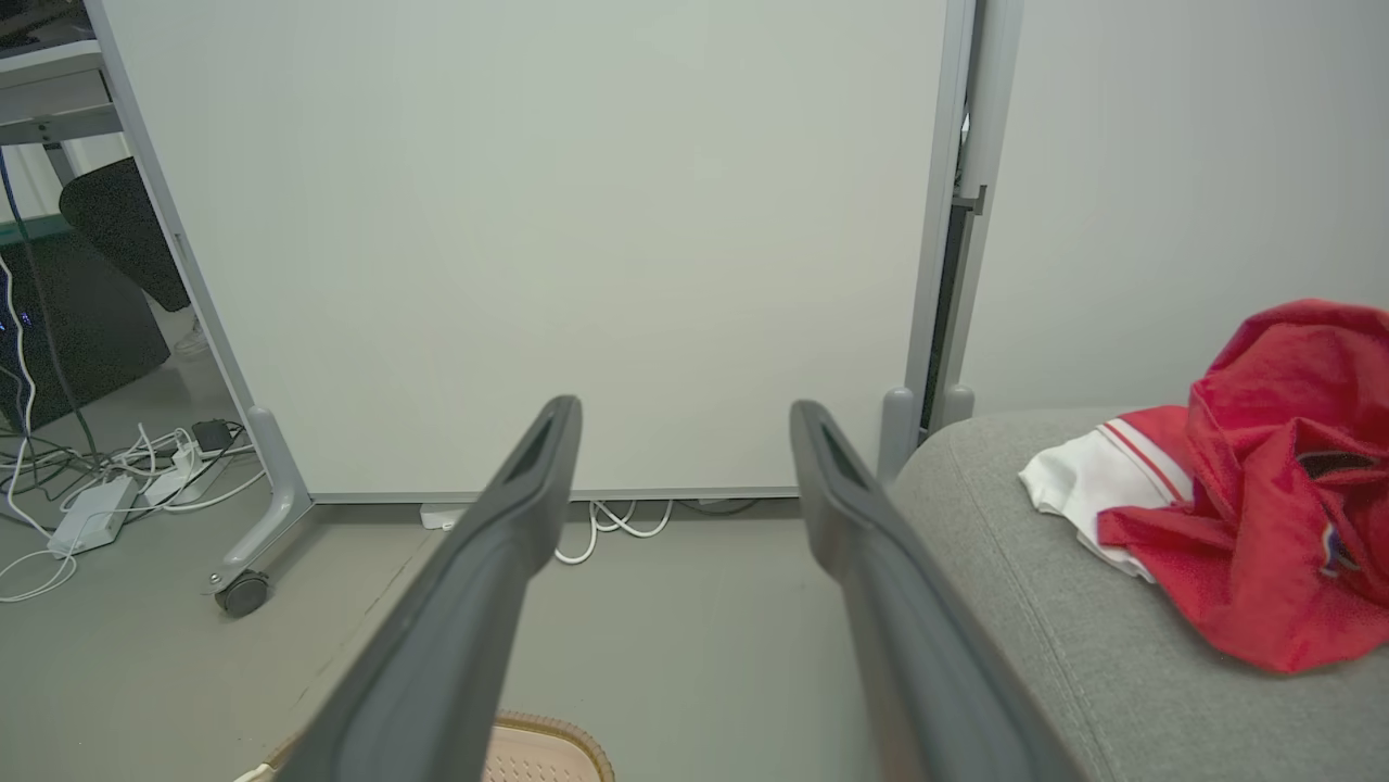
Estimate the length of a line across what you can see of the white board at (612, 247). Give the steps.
Actual size ~ 96.7 cm
Edges: (191, 247), (920, 247)
Size in pixels = 920 - 191 = 729 px
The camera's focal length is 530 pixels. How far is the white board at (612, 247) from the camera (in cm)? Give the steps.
Depth = focal length * actual size / size in pixels = 530 * 96.7 / 729 = 70.3 cm
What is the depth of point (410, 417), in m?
0.804
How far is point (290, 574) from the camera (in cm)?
82.5
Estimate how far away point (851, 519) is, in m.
0.077
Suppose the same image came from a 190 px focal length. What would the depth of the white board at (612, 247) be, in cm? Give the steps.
Depth = focal length * actual size / size in pixels = 190 * 96.7 / 729 = 25.2 cm
